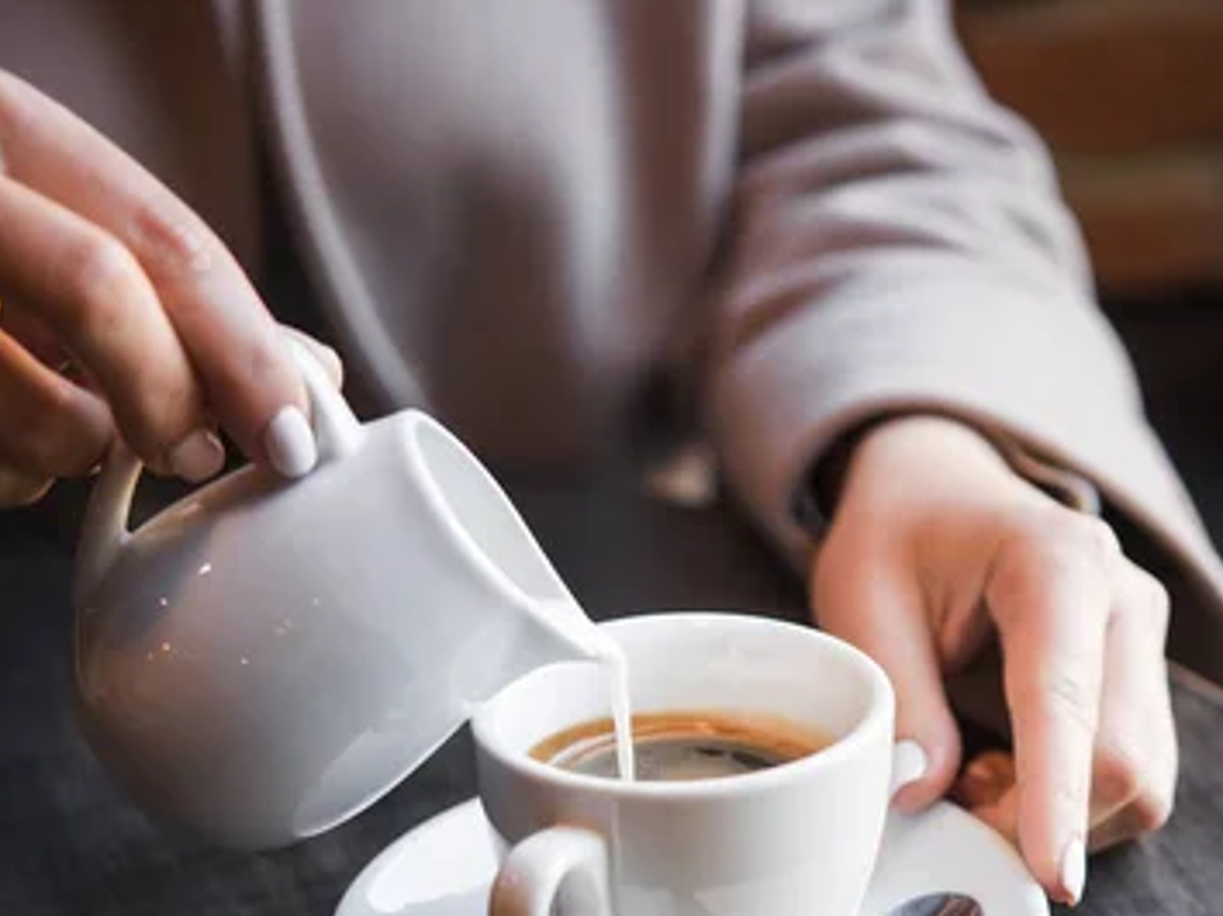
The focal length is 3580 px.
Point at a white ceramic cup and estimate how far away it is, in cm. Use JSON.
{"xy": [689, 845], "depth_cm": 70.5}
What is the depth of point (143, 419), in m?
0.69
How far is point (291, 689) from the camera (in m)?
0.70
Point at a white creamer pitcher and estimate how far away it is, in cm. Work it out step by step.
Position in the image: (305, 627)
Opposite edges: (84, 724), (526, 530)
Span in pixels = √((526 − 84)² + (724 − 530)²) = 483 px
True span ≈ 9.4 cm
Distance from the camera = focal length × true span / span in pixels = 3580 × 9.4 / 483 = 69.7 cm
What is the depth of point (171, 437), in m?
0.70
